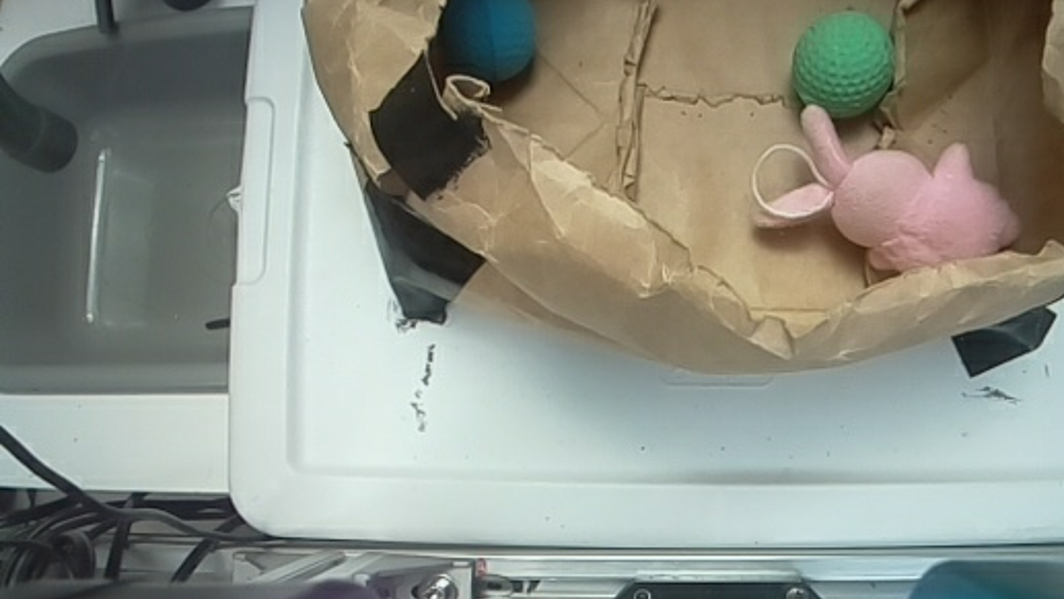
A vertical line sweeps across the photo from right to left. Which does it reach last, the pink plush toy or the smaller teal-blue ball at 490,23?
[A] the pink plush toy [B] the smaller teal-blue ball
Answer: [B]
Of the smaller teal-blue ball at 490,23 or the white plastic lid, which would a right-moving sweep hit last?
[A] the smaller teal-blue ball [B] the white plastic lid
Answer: [B]
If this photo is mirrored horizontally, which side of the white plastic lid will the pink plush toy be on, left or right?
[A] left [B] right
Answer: [A]
